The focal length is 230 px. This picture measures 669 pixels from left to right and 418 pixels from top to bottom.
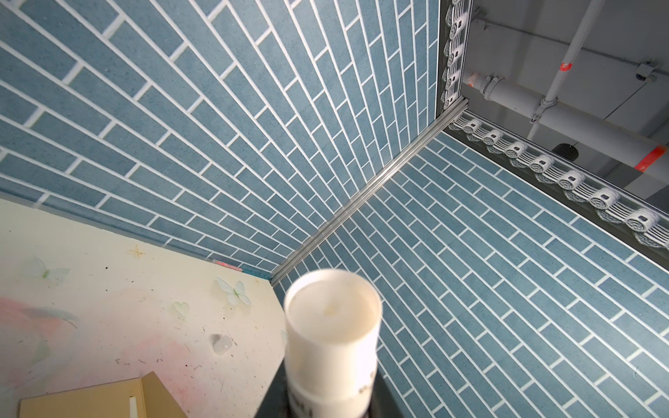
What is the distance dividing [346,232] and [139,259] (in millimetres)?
605

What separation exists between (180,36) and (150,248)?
1.235 ft

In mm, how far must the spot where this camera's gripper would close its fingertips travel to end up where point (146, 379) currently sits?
369

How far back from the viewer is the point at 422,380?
638 millimetres

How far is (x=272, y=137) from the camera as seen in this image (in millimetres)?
541

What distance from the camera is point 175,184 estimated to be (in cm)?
49.2

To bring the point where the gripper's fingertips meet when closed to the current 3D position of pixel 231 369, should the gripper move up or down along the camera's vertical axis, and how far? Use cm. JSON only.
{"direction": "down", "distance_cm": 20.8}

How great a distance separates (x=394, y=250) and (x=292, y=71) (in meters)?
0.563

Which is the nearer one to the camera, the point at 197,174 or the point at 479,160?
the point at 197,174

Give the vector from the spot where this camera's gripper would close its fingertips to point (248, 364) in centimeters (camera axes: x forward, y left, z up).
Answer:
(41.6, 16.7, -22.4)

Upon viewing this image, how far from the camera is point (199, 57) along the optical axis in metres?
0.381

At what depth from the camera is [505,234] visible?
66.9 centimetres

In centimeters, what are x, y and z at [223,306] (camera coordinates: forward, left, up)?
(56.6, 24.6, -17.6)

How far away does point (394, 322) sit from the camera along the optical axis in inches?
27.99

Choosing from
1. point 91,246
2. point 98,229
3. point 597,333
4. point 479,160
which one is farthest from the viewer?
point 479,160

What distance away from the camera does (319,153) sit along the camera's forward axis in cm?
64.8

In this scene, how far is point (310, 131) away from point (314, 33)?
0.184 meters

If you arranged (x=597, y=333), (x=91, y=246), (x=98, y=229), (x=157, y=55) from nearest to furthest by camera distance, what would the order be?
(x=157, y=55) → (x=91, y=246) → (x=98, y=229) → (x=597, y=333)

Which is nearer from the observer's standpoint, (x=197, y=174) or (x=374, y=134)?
(x=197, y=174)

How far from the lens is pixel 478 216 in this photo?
0.710m

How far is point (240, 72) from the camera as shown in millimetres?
424

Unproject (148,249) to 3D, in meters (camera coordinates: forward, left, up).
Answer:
(0.495, 0.373, -0.040)

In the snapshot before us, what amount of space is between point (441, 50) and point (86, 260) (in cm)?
90.4

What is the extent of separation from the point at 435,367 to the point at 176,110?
81.4cm

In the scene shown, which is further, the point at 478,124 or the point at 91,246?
the point at 478,124

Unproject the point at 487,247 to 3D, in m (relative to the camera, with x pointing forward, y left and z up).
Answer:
(0.676, -0.469, -0.052)

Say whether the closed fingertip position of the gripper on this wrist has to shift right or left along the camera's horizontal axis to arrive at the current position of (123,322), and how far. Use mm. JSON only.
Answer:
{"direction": "left", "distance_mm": 309}
